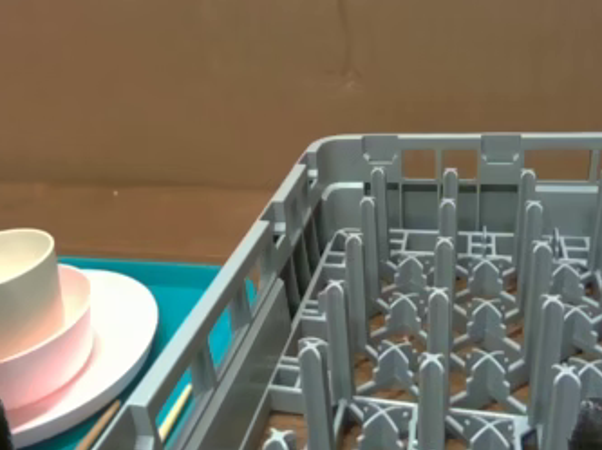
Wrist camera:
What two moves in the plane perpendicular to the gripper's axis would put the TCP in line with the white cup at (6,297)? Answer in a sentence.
To line the gripper up with the white cup at (6,297) in its own frame, it should move 165 mm to the left and 115 mm down.
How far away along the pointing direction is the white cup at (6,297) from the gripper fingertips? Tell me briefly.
Around 215 mm forward.
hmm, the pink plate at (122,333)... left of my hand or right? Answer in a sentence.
The answer is left.
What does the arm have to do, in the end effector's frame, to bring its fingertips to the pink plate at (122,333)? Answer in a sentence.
It's 114 mm to the left, 169 mm down and 256 mm forward.
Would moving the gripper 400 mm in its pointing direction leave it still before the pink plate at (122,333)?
no
